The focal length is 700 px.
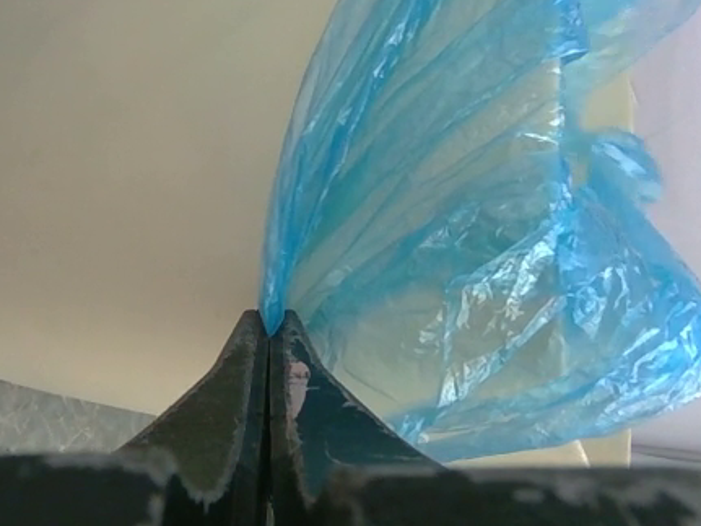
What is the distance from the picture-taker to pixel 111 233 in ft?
0.65

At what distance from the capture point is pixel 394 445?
78mm

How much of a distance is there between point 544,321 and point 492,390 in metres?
0.02

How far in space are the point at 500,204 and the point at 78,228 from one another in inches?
4.84

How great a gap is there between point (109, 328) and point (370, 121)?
9.8 centimetres

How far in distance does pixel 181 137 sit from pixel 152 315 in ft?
0.17

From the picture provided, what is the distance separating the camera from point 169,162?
7.61 inches

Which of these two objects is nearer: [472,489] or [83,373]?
[472,489]

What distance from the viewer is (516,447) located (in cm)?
16.7

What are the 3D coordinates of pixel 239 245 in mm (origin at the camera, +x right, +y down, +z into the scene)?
(-29, -5, 178)

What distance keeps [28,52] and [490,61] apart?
161mm

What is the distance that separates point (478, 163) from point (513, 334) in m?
0.04

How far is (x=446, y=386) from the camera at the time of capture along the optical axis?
0.530ft

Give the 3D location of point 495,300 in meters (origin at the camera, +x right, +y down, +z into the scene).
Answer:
(0.031, 0.008, 0.160)

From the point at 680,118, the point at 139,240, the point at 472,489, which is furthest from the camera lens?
the point at 680,118

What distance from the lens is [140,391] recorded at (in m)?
0.20

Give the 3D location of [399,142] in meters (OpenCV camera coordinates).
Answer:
(0.011, -0.028, 0.162)

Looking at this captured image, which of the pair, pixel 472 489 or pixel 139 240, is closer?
pixel 472 489

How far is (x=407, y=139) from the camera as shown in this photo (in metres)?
0.16

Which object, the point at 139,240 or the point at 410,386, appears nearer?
the point at 410,386

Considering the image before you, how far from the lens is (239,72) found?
0.19 meters

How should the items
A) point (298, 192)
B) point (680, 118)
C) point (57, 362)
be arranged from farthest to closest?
1. point (680, 118)
2. point (57, 362)
3. point (298, 192)

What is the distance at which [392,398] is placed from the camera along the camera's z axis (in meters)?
0.16
